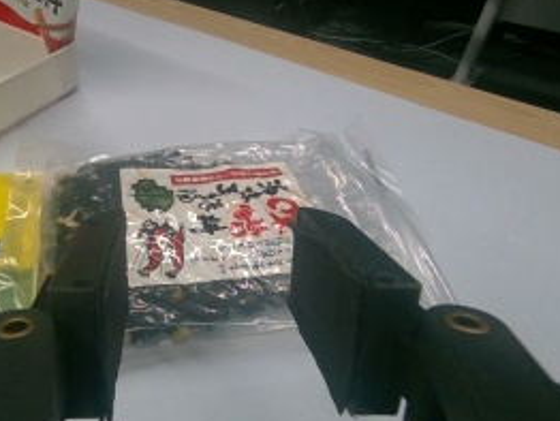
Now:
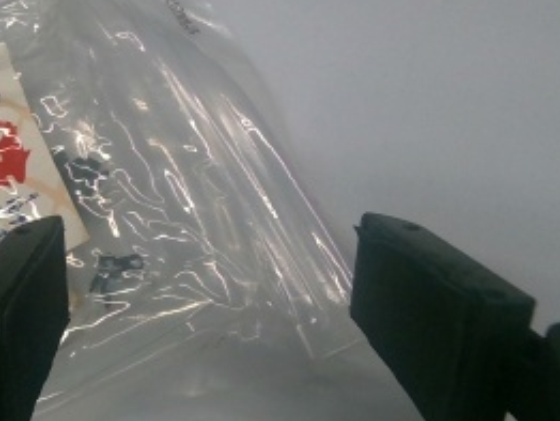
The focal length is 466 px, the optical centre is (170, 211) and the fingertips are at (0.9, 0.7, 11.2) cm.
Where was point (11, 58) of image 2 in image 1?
[291, 172]
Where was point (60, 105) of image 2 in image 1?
[320, 202]
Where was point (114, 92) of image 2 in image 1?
[348, 205]
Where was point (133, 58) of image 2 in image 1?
[356, 192]
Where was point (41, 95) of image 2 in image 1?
[311, 194]
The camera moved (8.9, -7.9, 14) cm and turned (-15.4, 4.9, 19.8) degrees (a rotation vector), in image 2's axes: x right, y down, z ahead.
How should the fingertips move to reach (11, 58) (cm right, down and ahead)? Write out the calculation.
Match in image 1: (291, 172)
Lens distortion: small
With the camera's turn undone = (291, 172) rotated by (15.4, -4.9, -19.8) degrees = (213, 9)
Shift in x = 213 − 11 = 202 px
Pixels from centre = 213 − 170 = 43 px
Depth = (focal length × move right − pixels from centre × move ahead) / shift = (466 × 8.9 − 43 × 14) / 202 = (4147.4 − 602) / 202 = 3545.4 / 202 = 17.6 cm
Right of the camera = (x − centre x) × depth / focal length = (11 − 170) × 17.6 / 466 = -6.0 cm
Down from the camera = (y − centre y) × depth / focal length = (58 − 211) × 17.6 / 466 = -5.8 cm
Offset = (right, down, depth) − fingertips = (-6.0, -5.8, 17.6) − (0.9, 0.7, 11.2) = (-6.9, -6.5, 6.4) cm
If I closed now, would that point be between the fingertips? no
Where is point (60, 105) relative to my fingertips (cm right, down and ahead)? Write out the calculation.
Match in image 1: (320, 202)
Lens distortion: small
With the camera's turn undone = (320, 202) rotated by (15.4, -4.9, -19.8) degrees = (251, 31)
Shift in x = 251 − 60 = 191 px
Pixels from centre = 251 − 170 = 81 px
Depth = (focal length × move right − pixels from centre × move ahead) / shift = (466 × 8.9 − 81 × 14) / 191 = (4147.4 − 1134) / 191 = 3013.4 / 191 = 15.8 cm
Right of the camera = (x − centre x) × depth / focal length = (60 − 170) × 15.8 / 466 = -3.7 cm
Down from the camera = (y − centre y) × depth / focal length = (105 − 211) × 15.8 / 466 = -3.6 cm
Offset = (right, down, depth) − fingertips = (-3.7, -3.6, 15.8) − (0.9, 0.7, 11.2) = (-4.6, -4.3, 4.6) cm
If I closed now, would that point be between the fingertips? no
